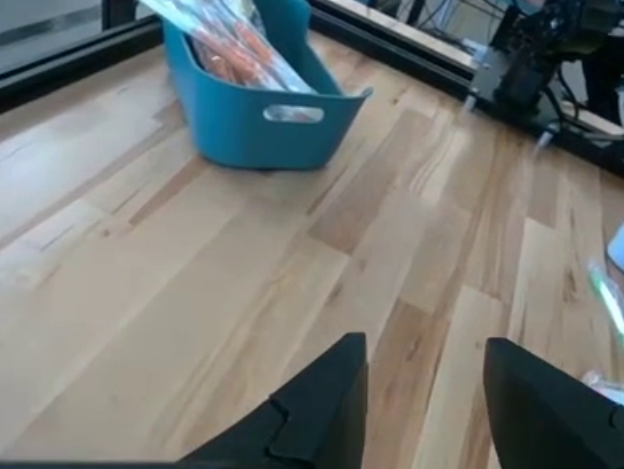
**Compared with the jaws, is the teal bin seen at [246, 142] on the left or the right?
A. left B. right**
A.

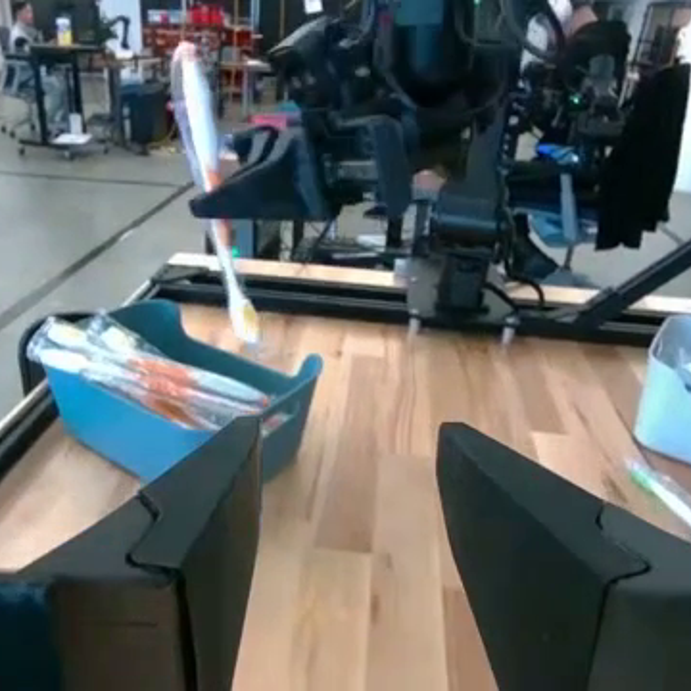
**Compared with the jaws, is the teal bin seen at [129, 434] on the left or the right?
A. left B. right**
A.

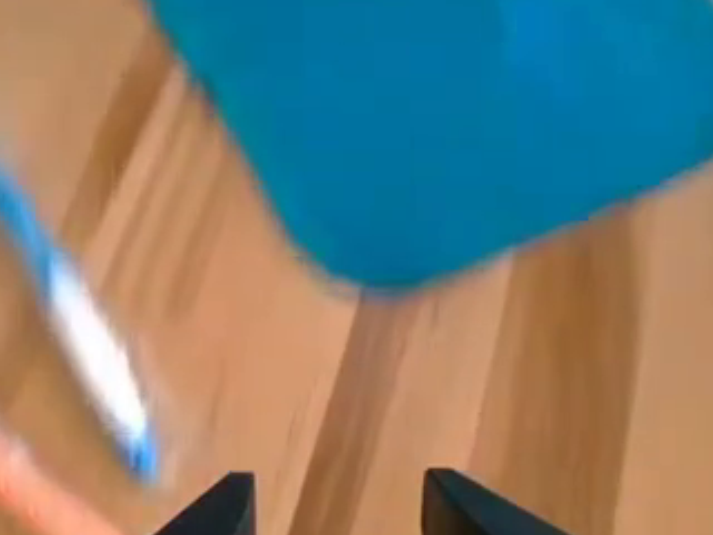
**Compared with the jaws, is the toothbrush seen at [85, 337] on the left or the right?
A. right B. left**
B.

